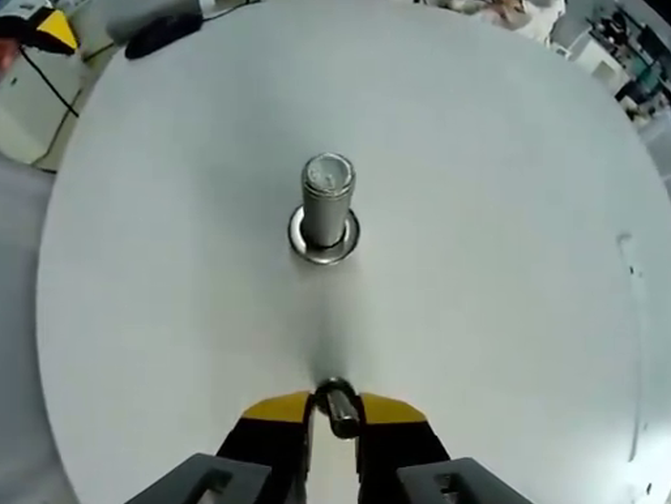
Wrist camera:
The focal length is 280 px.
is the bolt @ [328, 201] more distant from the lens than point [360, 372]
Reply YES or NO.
NO
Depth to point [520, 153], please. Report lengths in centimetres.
19.9
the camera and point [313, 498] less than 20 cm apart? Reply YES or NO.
YES
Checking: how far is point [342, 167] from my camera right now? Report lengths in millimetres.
93
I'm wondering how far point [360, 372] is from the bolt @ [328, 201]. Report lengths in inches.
3.5
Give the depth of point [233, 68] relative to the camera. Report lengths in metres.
0.206
